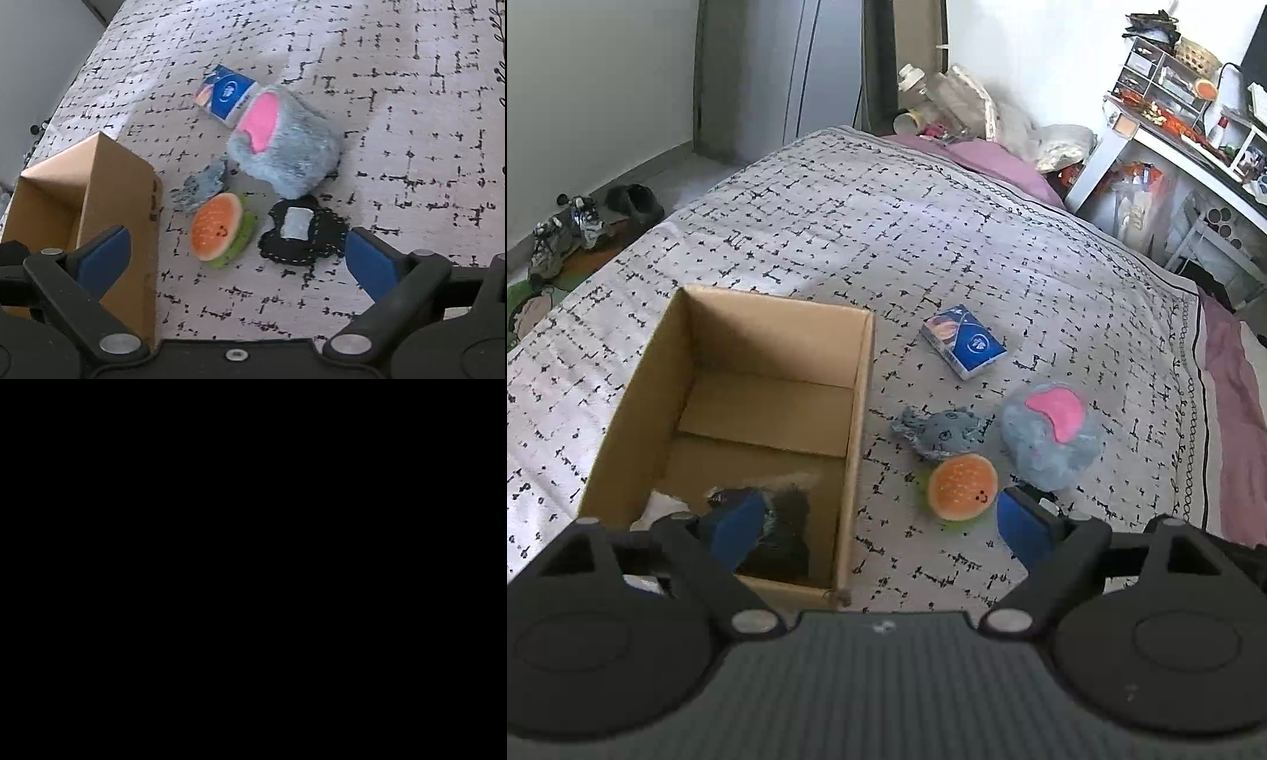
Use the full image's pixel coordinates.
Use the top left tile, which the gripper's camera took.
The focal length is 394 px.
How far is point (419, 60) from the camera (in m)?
0.338
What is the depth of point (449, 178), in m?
0.264
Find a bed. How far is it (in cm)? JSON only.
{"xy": [410, 42], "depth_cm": 35.3}
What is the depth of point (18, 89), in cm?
147.0
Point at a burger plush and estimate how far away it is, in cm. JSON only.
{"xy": [218, 229], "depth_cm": 30.3}
